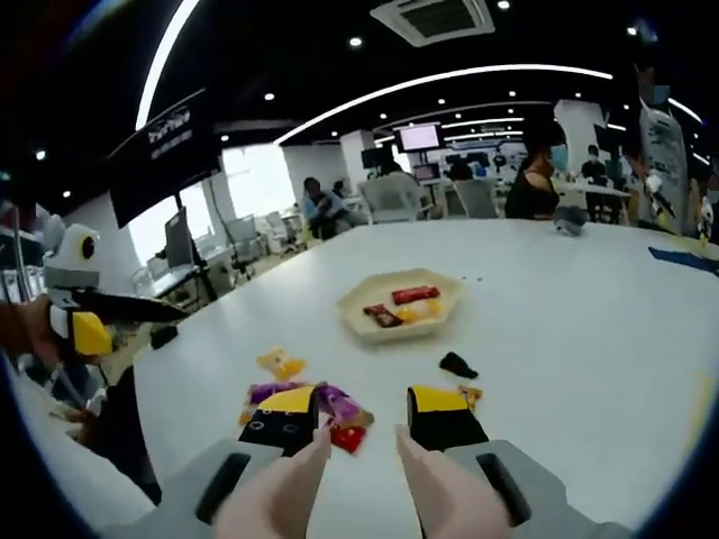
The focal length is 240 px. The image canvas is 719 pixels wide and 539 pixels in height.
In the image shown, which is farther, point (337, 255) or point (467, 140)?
point (467, 140)

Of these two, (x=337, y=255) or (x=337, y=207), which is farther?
(x=337, y=207)

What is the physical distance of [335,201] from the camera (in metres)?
2.802

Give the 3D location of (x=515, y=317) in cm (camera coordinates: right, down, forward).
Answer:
(22.9, 5.9, 30.4)

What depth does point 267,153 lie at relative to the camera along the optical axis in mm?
4862

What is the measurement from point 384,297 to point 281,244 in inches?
176.00

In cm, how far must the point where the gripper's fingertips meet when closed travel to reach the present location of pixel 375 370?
17.1

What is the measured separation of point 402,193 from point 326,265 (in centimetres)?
131.9

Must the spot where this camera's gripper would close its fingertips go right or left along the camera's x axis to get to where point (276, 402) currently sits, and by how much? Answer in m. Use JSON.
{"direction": "left", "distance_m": 0.046}

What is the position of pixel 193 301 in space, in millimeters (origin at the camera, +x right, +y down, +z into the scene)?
(-2709, 373, 3083)

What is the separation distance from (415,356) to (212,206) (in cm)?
513.7

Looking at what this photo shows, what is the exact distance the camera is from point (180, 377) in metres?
0.320

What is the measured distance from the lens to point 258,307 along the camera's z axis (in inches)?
21.82

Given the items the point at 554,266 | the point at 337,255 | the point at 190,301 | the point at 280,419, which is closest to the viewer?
the point at 280,419

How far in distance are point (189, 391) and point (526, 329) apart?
534 millimetres

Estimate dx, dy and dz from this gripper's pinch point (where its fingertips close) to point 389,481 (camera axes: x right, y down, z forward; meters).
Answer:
(0.010, 0.118, 0.019)

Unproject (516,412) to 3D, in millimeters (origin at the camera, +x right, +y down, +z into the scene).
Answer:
(150, 133, 171)

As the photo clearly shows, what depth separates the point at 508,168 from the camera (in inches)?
184.87

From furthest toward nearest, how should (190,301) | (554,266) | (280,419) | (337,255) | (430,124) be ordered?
(190,301) → (430,124) → (337,255) → (554,266) → (280,419)

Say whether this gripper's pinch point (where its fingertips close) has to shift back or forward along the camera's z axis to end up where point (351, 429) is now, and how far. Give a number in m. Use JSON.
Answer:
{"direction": "forward", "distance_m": 0.072}

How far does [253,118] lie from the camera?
10.655ft

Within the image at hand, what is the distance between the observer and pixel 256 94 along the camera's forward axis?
2.615 metres

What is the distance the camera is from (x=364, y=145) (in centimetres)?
558.2

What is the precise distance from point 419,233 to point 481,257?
372mm

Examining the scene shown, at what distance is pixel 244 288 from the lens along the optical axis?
0.729 metres

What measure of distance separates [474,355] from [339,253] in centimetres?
64.3
